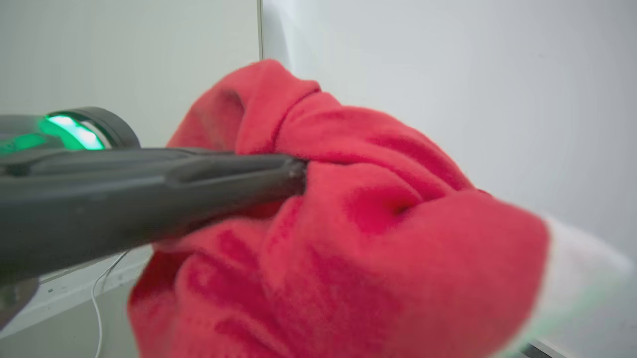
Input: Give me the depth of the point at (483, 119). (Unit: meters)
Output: 0.488 m.
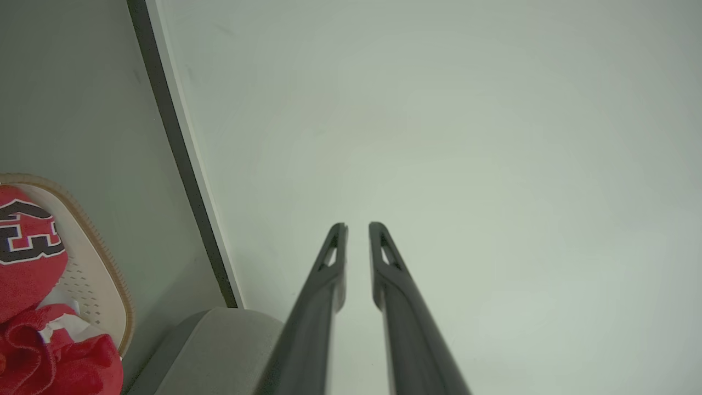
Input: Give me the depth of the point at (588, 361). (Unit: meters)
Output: 0.964 m.
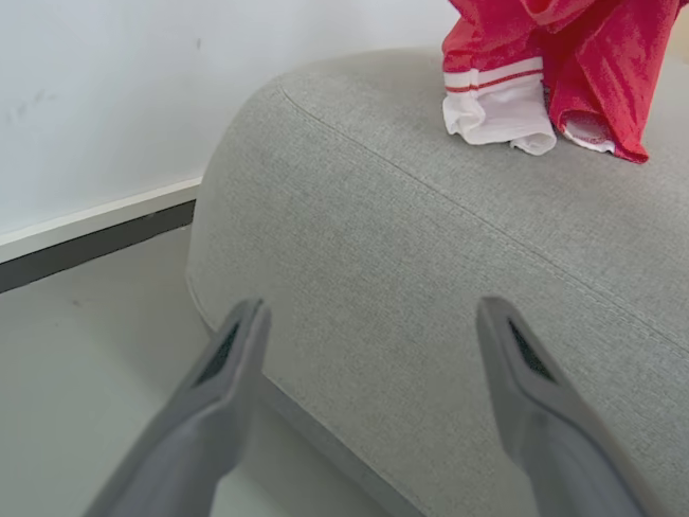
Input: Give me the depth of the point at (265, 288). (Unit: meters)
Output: 0.405 m.
